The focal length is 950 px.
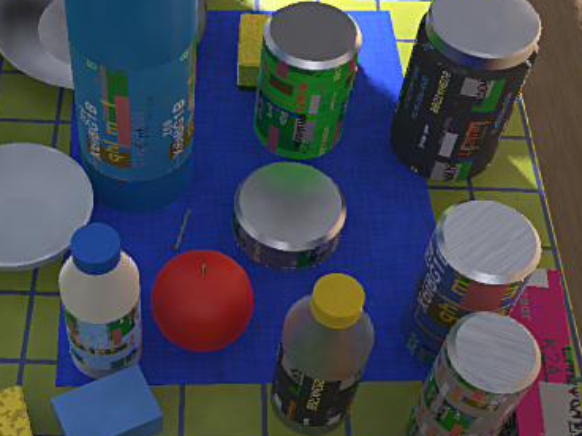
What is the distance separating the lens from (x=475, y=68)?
696 mm

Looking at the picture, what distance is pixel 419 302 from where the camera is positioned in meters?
0.651

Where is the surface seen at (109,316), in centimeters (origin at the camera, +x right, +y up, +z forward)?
(-11.3, -6.2, 59.0)

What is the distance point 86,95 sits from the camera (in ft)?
2.150

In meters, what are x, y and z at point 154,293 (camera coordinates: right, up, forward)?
(-0.094, -0.052, 0.647)

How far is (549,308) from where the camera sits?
688 mm

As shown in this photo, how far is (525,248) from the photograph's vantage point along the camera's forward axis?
608 millimetres

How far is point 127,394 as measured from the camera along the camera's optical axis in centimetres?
62.3

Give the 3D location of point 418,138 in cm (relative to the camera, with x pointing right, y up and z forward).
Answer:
(9.8, 6.2, 76.3)

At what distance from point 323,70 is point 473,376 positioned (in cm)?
27.2

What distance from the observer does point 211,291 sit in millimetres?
632

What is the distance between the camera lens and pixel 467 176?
787 millimetres

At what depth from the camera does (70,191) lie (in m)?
0.728
